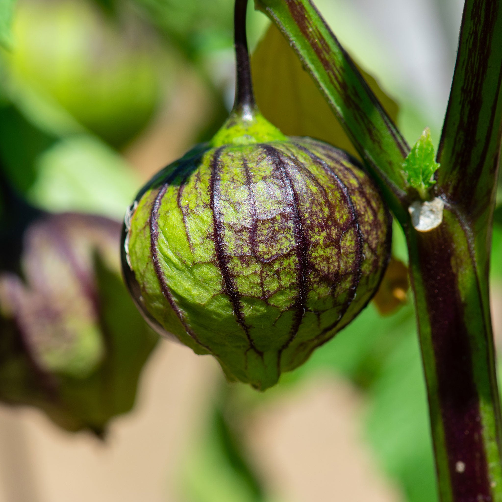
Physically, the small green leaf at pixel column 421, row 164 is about 0.010 m in length.
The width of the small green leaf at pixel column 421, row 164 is 0.005 m.
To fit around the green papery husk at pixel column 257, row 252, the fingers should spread 0.041 m.
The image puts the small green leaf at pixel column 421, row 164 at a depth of 0.152 m.
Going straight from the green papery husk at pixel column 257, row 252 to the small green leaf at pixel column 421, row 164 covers 0.027 m.
